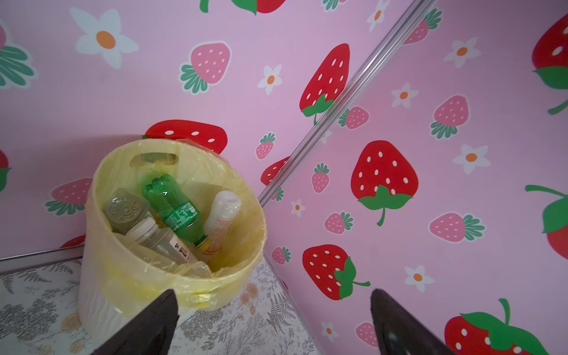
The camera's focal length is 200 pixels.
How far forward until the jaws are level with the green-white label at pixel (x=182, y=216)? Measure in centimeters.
approx. 25.5cm
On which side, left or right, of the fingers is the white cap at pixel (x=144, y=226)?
left
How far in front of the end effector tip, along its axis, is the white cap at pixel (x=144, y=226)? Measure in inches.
approx. 7.0in
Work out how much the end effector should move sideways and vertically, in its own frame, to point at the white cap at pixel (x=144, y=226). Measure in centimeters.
left: 18.9cm; down: 9.0cm
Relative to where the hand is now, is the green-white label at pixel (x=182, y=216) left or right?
left
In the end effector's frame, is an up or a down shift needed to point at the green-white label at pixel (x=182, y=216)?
down
